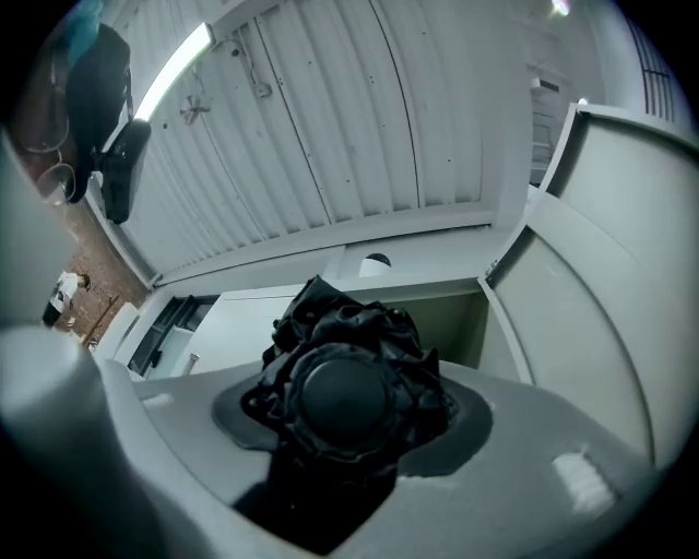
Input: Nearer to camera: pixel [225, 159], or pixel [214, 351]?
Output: pixel [214, 351]
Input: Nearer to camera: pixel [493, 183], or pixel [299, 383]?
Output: pixel [299, 383]
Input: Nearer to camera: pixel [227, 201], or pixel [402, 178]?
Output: pixel [402, 178]
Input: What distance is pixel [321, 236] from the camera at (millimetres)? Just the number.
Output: 1258
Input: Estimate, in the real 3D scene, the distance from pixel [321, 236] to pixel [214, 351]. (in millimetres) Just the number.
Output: 1119
